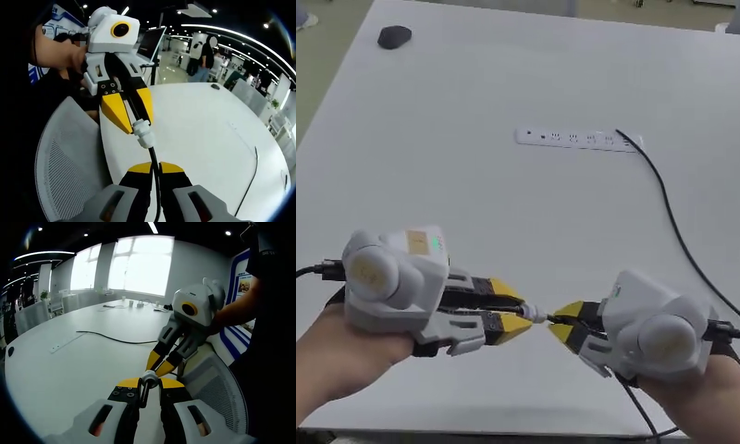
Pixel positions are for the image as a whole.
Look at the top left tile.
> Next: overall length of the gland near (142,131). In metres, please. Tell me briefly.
Around 0.033 m, longest side.
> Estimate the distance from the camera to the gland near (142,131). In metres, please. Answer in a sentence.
I'd estimate 0.103 m.
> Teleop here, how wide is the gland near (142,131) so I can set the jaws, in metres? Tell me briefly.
About 0.017 m across.
